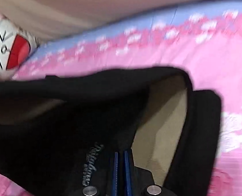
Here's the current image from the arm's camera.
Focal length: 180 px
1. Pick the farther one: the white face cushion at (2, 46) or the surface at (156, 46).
The white face cushion at (2, 46)
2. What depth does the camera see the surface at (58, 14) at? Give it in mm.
601 mm
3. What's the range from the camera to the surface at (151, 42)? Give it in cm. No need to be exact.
41 cm
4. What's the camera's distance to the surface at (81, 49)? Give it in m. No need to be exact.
0.56 m
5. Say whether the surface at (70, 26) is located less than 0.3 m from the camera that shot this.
Nope
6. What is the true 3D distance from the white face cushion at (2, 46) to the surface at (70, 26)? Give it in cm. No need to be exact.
39 cm
